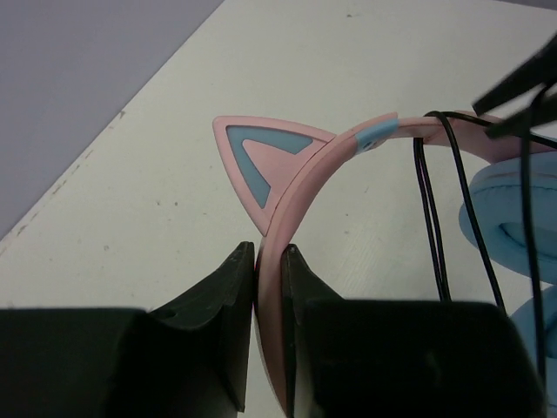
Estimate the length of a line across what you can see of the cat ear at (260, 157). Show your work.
Physical size: about 4.0 cm
Edge pixels: (213, 125), (291, 179)
Size in the image = sqrt((291 - 213)^2 + (179 - 125)^2) = 95 px
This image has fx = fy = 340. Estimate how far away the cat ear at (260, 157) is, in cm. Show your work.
Distance from the camera = focal length * physical size / size in the image = 340 * 4.0 / 95 = 14.3 cm
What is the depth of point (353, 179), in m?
0.431
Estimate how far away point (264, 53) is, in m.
0.566
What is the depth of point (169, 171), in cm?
48.9
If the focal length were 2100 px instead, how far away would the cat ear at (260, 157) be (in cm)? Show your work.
Distance from the camera = focal length * physical size / size in the image = 2100 * 4.0 / 95 = 88.4 cm
